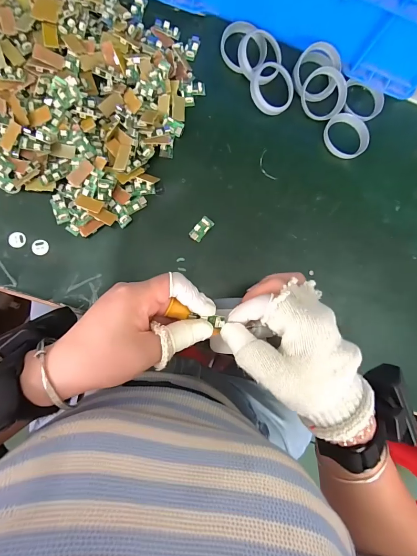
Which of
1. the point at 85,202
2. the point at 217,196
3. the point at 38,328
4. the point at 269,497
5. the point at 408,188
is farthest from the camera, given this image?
the point at 408,188

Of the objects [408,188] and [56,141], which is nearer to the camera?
[56,141]

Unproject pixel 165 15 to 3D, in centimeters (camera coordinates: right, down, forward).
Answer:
(-5.6, -34.1, 39.6)

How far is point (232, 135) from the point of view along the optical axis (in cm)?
38.7

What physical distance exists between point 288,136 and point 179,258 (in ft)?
0.722

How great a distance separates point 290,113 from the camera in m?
0.403

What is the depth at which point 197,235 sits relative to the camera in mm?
359

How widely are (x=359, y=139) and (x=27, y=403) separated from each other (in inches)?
18.52

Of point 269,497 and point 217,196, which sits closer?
point 269,497

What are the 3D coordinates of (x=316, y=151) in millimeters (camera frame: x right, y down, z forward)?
(143, -168, 404)

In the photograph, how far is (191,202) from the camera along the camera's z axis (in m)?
0.366

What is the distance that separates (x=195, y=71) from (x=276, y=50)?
11.2 centimetres

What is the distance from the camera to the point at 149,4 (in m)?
0.394

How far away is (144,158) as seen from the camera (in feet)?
1.154

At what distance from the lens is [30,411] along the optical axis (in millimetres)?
221

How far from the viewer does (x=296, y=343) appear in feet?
0.783

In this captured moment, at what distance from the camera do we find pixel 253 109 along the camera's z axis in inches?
15.65

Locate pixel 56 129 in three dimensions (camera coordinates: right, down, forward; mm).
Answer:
(-171, -168, 344)

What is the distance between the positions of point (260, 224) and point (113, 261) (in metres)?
0.182

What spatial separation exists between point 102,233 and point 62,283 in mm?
69

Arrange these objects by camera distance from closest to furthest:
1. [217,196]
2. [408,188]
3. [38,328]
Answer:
[38,328] → [217,196] → [408,188]

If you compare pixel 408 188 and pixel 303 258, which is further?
pixel 408 188

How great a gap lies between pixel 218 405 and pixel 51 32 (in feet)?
1.537
